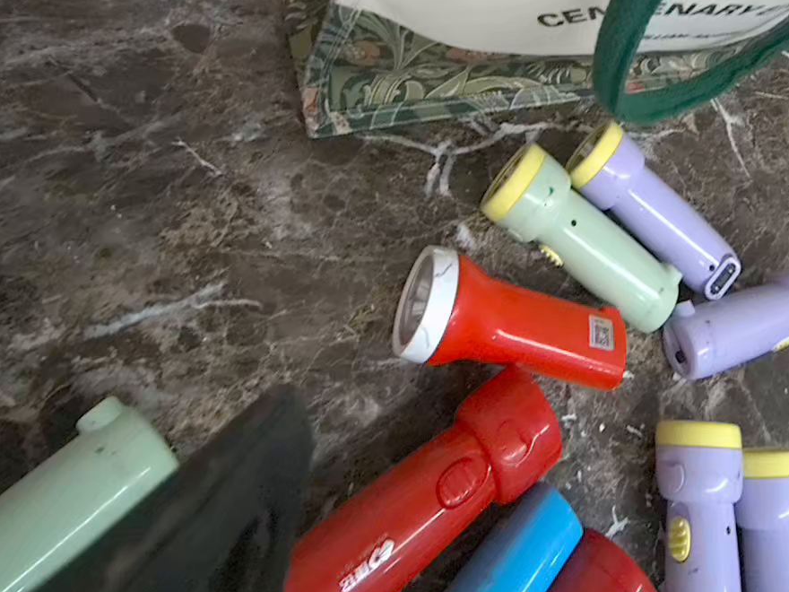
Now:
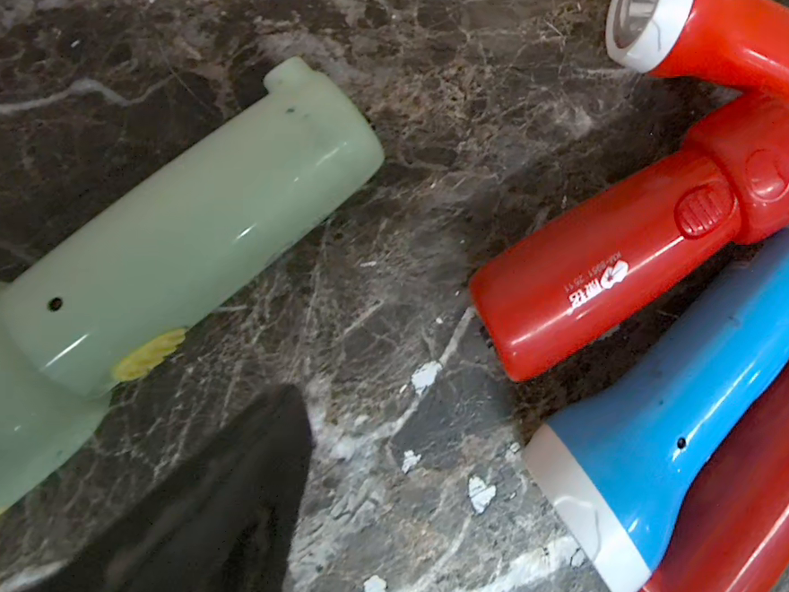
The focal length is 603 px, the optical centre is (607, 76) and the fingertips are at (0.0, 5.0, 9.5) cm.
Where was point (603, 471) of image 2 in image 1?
out of view
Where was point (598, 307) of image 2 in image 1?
[367, 588]
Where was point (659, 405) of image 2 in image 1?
out of view
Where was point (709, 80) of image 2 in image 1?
[478, 360]
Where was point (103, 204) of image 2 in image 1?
out of view
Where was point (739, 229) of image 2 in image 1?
[494, 492]
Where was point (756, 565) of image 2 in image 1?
out of view
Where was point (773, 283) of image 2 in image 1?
[523, 539]
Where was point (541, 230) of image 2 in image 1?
[323, 521]
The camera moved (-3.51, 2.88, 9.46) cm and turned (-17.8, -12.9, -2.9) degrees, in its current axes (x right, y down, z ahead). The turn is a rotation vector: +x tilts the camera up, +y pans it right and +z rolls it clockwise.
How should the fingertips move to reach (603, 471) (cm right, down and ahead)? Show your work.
Match in image 1: out of view, so can't triangulate
Estimated depth ~ 16.6 cm
Right of the camera ~ -0.1 cm
Down from the camera ~ 10.2 cm
From the fingertips = (right, down, depth) - fingertips = (-0.1, 10.2, 16.6) - (0.0, 5.0, 9.5) = (-0.1, 5.2, 7.1) cm
If I closed now, would that point be between the fingertips? no
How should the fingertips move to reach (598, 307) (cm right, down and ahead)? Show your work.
Match in image 1: (367, 588)
Lens distortion: small
Corrected for the turn = (367, 588) rotated by (17.8, 12.9, 2.9) degrees = (525, 302)
Disparity in x = 525 - 598 = -73 px
Pixels from centre = 525 - 607 = -82 px
Depth = (focal length * move right - pixels from centre * move ahead) / disparity = (603 * (-3.51) - (-82) * 9.46) / (-73) = (-2116.53 - (-775.72)) / (-73) = -1340.81 / (-73) = 18.4 cm
Right of the camera ~ -0.3 cm
Down from the camera ~ 6.6 cm
From the fingertips = (right, down, depth) - fingertips = (-0.3, 6.6, 18.4) - (0.0, 5.0, 9.5) = (-0.3, 1.6, 8.9) cm
If I closed now, would that point be between the fingertips? no
